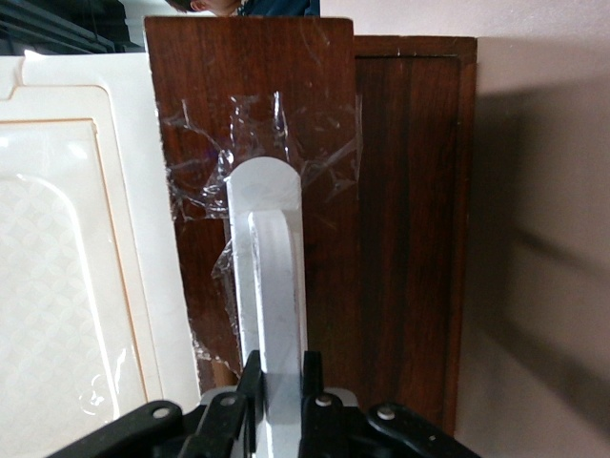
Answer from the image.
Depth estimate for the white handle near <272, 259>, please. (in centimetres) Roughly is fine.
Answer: ~13 cm
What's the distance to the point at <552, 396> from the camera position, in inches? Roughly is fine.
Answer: ~8 in
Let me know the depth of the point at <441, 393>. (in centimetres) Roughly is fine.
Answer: ~31 cm
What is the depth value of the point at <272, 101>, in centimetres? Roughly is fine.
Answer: ~14 cm
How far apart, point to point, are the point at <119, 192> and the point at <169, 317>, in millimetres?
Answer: ~93 mm
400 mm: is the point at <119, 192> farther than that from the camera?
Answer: No
